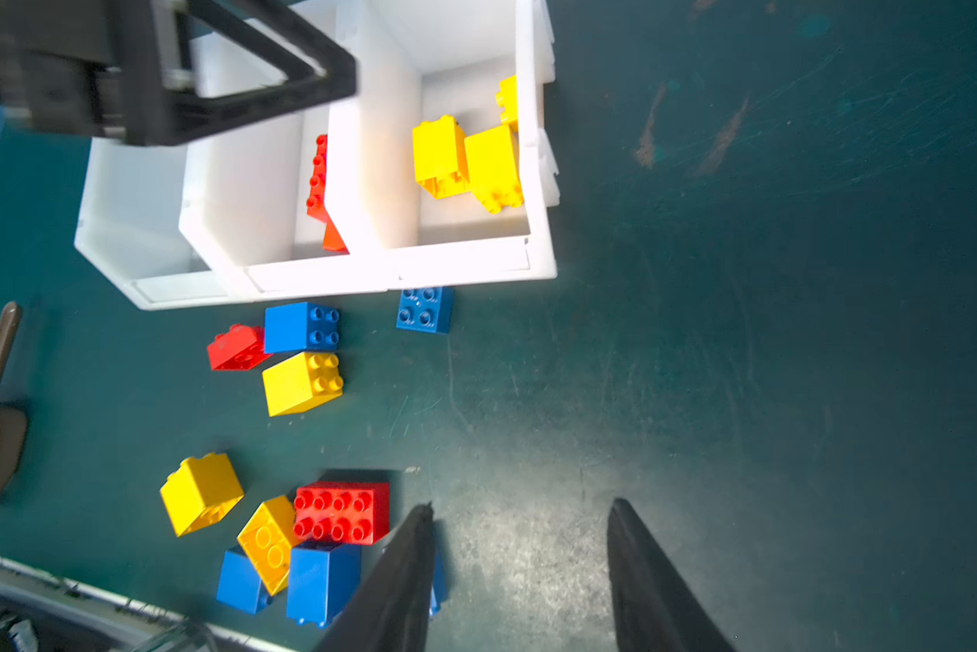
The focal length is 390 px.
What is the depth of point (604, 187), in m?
0.27
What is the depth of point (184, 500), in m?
0.29
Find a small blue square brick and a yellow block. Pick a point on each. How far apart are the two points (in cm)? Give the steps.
Small blue square brick: pixel (301, 326), depth ≈ 28.5 cm
Yellow block: pixel (201, 493), depth ≈ 28.9 cm
Gap in the image plane ≈ 13.9 cm
Depth gap = 28.9 - 28.5 = 0.4 cm
Total distance = √(gap in the image plane² + depth gap²) = √(13.9² + 0.4²) = 13.9 cm
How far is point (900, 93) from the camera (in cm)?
22.8
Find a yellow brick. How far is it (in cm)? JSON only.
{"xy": [266, 537], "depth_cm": 27.8}
